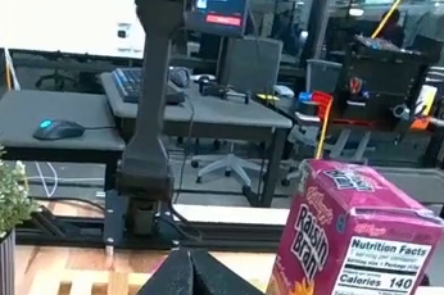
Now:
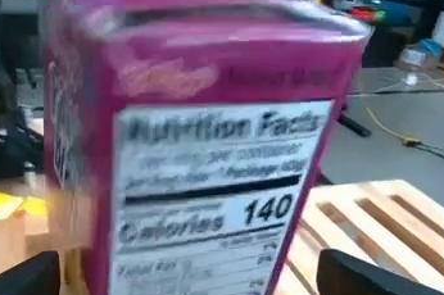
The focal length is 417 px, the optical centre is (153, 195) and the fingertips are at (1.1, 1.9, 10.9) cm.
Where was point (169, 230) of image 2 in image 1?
[359, 280]
